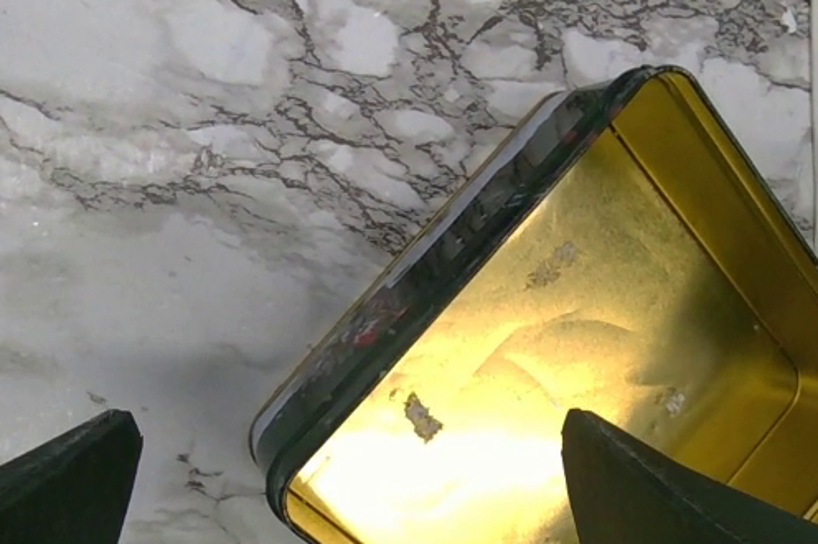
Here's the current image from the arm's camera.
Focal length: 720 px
Looking down the gripper's axis, the fingertips are behind the tin @ column 599, row 310 by 10 centimetres.
With respect to the gripper tips, the lateral displacement of the tin @ column 599, row 310 is 9 centimetres right.
